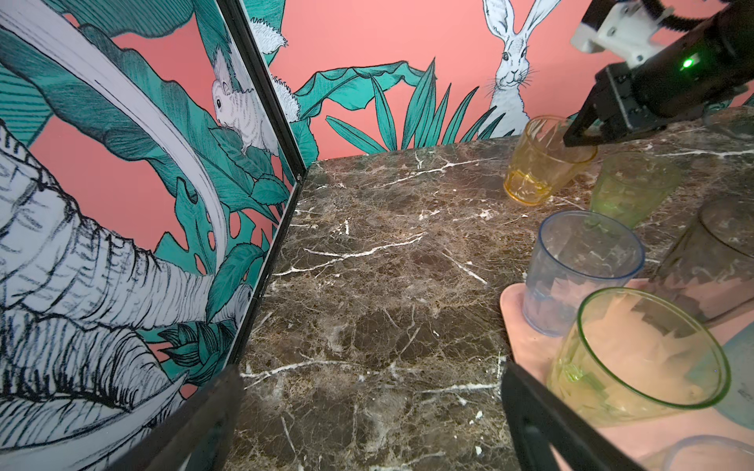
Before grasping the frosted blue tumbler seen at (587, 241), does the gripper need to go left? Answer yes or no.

no

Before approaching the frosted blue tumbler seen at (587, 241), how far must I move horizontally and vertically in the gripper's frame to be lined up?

The gripper should go 9.3 in right and 2.0 in down.

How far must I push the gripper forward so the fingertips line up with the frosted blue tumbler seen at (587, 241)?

Roughly 7.1 in ahead of the tips.

